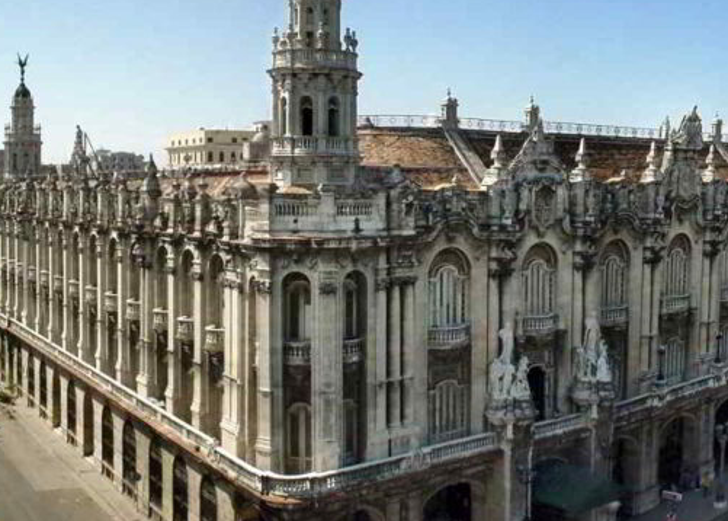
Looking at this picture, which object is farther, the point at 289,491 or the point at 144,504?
the point at 144,504

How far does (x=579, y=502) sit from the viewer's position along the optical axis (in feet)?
164

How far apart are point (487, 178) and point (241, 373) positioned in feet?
55.2

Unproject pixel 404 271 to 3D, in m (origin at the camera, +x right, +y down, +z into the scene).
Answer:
(2.07, 0.55, 46.76)

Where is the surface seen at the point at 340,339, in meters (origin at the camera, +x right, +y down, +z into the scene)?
(-1.10, 3.80, 44.83)

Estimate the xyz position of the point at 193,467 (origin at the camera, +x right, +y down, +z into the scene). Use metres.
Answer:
(-9.29, 11.35, 51.89)

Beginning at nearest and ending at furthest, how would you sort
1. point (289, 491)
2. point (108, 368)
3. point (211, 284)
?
point (289, 491) → point (211, 284) → point (108, 368)

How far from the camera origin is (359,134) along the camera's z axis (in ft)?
198

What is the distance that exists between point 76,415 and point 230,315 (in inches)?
1197

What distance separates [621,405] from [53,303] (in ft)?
150

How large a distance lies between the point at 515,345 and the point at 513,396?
151 inches

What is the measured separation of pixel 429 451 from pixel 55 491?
30.0 m

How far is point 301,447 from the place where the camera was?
45.3 metres

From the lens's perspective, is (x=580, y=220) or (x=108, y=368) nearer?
(x=580, y=220)

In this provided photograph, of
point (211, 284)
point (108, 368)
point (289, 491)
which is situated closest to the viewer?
point (289, 491)

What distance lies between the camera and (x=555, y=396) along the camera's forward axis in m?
54.5

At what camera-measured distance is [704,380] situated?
62.0 meters

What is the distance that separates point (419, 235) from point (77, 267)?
34601mm

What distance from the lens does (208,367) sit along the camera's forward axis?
2042 inches

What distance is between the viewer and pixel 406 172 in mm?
54175

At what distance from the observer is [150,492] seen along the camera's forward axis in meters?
58.4

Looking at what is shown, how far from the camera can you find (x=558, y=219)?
174 feet

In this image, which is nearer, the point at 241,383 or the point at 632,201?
the point at 241,383
